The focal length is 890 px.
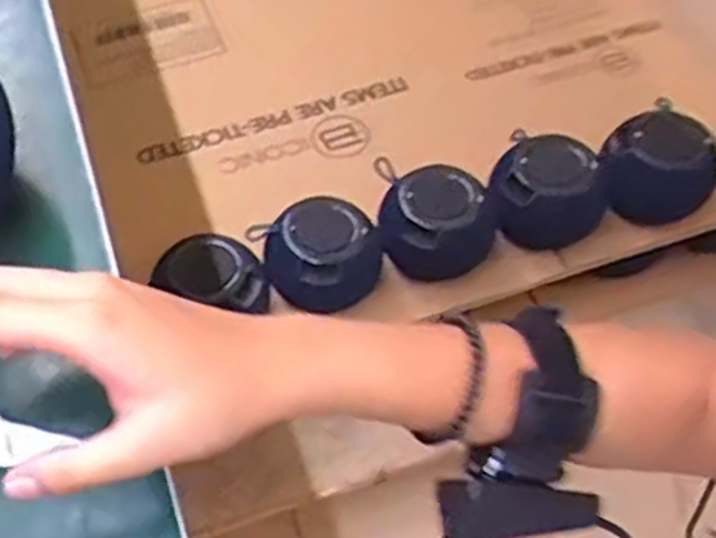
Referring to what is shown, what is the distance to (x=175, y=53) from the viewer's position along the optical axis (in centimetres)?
140.8

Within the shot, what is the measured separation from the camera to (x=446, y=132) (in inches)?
58.26

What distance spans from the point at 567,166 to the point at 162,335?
0.830m

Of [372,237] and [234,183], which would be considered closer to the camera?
[372,237]

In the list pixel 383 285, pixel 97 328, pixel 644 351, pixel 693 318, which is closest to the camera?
pixel 97 328

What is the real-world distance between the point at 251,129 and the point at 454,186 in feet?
1.057

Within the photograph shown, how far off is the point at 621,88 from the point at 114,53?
28.89 inches

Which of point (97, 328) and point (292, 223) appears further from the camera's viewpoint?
point (292, 223)

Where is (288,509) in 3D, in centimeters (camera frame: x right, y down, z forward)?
(-8.5, 29.3, 106.0)

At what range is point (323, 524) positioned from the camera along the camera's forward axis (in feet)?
3.559

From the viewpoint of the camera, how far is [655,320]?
120.9cm

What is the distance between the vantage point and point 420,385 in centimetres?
36.1

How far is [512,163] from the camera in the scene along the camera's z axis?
105.7 centimetres

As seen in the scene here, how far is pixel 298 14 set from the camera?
4.822 feet

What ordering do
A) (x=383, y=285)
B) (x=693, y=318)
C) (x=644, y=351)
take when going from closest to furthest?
(x=644, y=351), (x=383, y=285), (x=693, y=318)

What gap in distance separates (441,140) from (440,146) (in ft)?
0.060

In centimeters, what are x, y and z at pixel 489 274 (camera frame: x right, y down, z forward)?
(15.5, 0.8, 108.8)

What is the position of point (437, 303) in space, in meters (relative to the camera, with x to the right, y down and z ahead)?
(0.095, 0.044, 1.099)

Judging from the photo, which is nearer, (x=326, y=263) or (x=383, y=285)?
(x=326, y=263)

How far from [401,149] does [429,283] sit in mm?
477

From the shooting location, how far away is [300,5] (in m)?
1.454

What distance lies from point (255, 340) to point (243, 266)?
643mm

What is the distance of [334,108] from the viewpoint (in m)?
1.273
